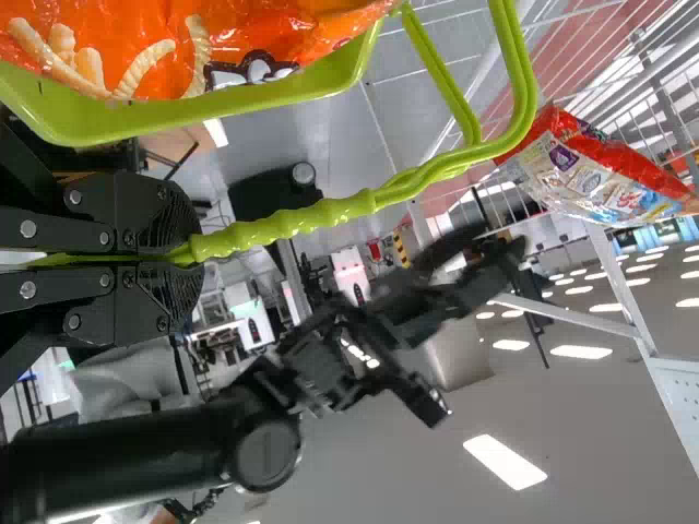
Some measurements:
How distant is the point at [340, 331] from the point at [312, 194] (cm)? Answer in a sentence.
In the real scene, the point at [312, 194] and the point at [340, 331] are separated by 229.1cm, point to point.
How distant is the point at [453, 304] from the point at [521, 171] (cm)? Answer in a sentence.
In the real scene, the point at [521, 171] and the point at [453, 304] are separated by 24.5cm, point to point.
How distant is the point at [395, 347] from the point at [294, 123] (cm)? Answer in a sentence.
In the real scene, the point at [294, 123] and the point at [395, 347] are separated by 199.0cm, point to point.
Tell me the distance from the viewpoint to the point at [294, 123]. Give it in cm. Answer in a sentence.
The point at [294, 123] has a depth from the camera of 222.9cm.
